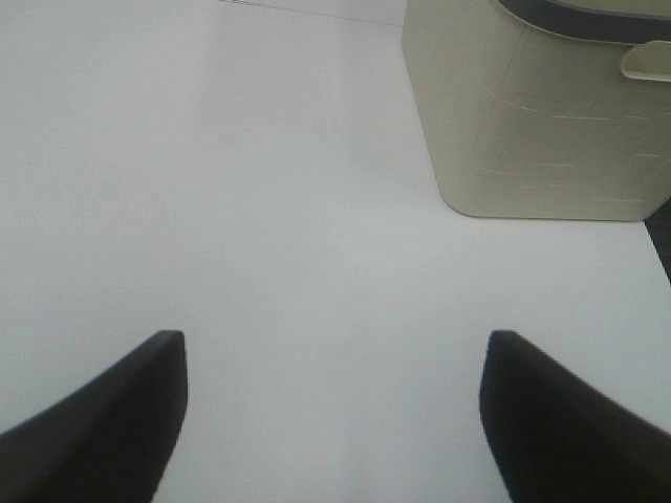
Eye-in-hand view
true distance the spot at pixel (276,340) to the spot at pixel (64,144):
28 cm.
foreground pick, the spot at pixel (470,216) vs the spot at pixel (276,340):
The spot at pixel (276,340).
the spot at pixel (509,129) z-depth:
39 cm.
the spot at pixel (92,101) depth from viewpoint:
52 cm.
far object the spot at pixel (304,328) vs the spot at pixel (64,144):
The spot at pixel (64,144).
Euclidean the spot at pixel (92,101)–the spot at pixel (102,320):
26 cm.
